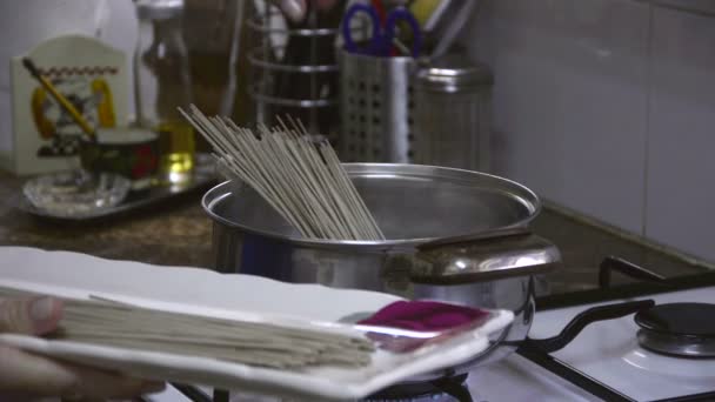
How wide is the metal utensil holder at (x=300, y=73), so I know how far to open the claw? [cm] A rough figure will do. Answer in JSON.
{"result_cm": 11}

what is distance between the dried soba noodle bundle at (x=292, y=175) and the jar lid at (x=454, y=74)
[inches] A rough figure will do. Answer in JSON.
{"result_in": 20}

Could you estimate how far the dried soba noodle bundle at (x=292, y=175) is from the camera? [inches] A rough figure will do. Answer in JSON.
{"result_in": 49}

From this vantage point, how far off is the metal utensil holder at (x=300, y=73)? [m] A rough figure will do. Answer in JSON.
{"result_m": 1.85}

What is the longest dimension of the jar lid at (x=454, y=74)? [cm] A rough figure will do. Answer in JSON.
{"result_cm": 7}

